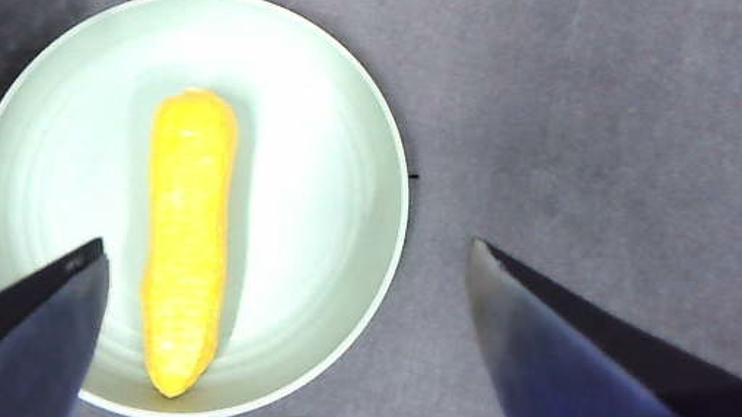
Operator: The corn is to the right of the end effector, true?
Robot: no
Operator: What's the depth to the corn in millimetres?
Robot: 284 mm
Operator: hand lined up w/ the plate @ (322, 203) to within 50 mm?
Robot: no
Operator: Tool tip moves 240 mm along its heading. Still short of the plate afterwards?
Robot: no
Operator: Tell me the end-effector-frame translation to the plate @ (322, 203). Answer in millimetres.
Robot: right 17 mm / down 80 mm / forward 173 mm
